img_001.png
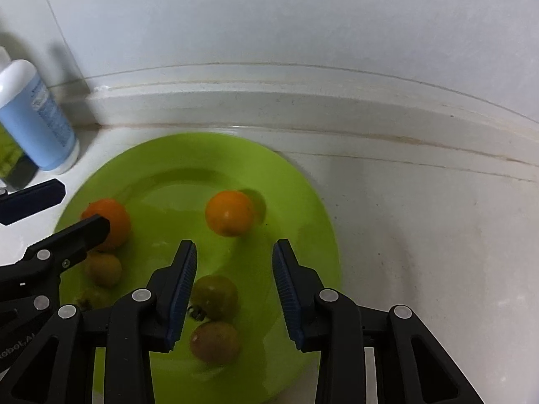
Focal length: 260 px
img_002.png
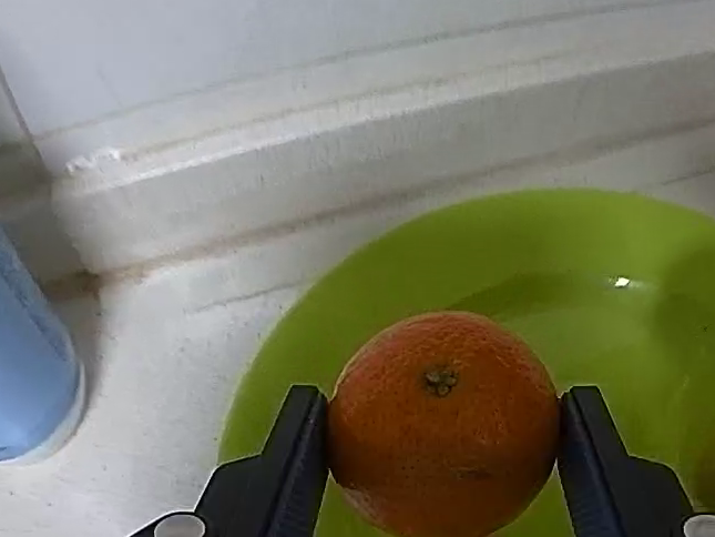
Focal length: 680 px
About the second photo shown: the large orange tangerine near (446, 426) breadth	0.04m
